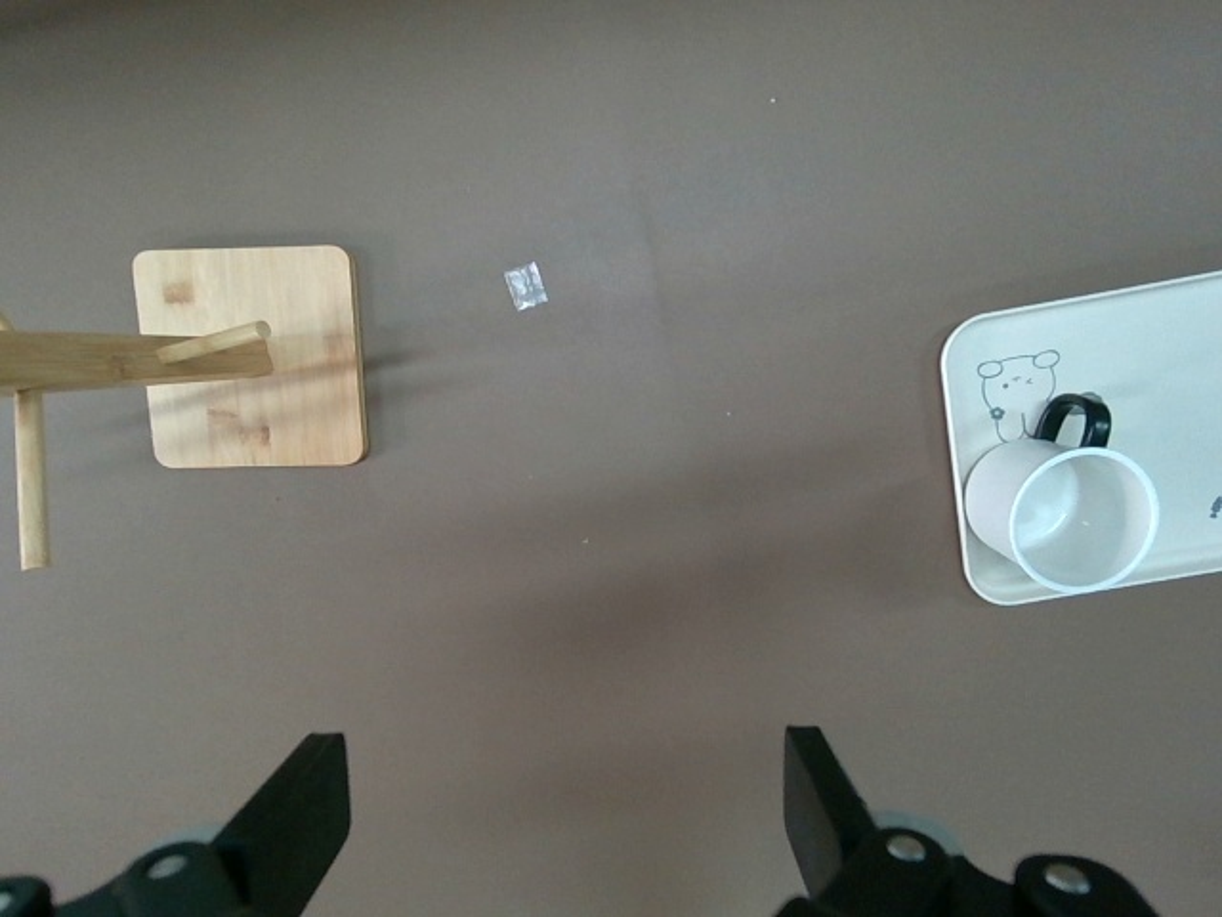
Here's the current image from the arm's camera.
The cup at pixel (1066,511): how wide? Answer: 9.4 cm
